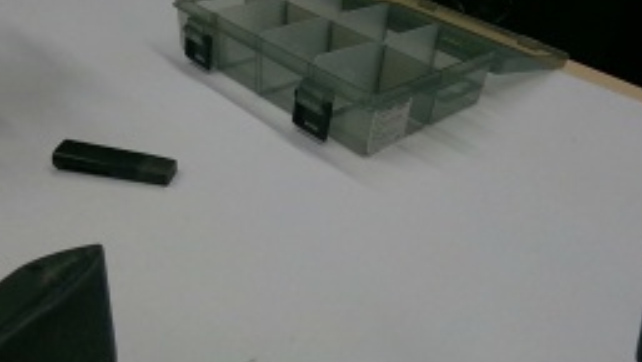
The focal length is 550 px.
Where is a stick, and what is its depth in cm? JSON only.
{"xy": [113, 163], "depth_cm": 27.7}
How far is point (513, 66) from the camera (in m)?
0.429
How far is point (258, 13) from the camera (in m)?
0.390
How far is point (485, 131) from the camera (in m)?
0.359
